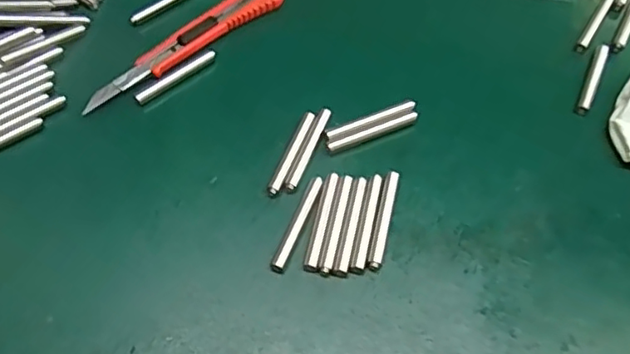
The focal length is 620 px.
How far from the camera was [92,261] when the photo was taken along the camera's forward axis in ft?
1.07

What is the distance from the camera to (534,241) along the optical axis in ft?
1.07

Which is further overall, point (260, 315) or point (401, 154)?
point (401, 154)

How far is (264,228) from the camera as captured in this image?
1.094 feet

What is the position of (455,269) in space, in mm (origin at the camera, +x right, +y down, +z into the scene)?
(72, 48, 318)

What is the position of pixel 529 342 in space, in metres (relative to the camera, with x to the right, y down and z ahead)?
(0.103, 0.080, 0.297)

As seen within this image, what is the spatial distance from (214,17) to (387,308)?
0.743 feet

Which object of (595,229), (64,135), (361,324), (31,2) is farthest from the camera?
(31,2)

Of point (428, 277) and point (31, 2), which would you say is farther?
point (31, 2)

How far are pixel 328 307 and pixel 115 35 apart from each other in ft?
0.79

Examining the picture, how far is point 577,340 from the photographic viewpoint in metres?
0.30

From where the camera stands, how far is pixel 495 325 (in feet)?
0.99

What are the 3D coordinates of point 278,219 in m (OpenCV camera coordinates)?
(-0.020, 0.023, 0.336)

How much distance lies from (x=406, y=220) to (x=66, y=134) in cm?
20.9

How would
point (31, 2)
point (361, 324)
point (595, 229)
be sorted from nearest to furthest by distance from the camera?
point (361, 324), point (595, 229), point (31, 2)

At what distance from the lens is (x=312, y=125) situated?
0.36 metres

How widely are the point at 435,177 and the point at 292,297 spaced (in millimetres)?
107

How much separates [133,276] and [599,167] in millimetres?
268

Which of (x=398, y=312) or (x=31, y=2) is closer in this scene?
(x=398, y=312)

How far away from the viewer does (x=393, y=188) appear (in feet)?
1.12

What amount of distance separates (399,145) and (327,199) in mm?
59

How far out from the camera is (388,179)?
1.124 ft

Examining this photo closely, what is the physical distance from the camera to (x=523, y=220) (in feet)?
1.10
